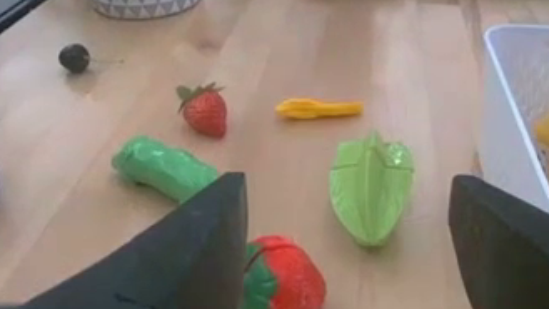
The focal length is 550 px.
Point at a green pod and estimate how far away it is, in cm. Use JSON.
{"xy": [157, 166], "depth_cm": 33.6}
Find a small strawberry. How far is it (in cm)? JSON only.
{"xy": [202, 107], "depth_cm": 39.2}
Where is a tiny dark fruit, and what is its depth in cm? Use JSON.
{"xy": [72, 55], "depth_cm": 46.9}
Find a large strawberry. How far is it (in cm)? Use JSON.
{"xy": [284, 294], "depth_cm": 24.7}
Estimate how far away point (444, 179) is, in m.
0.365
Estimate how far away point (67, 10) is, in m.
0.594
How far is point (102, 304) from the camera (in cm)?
5.9
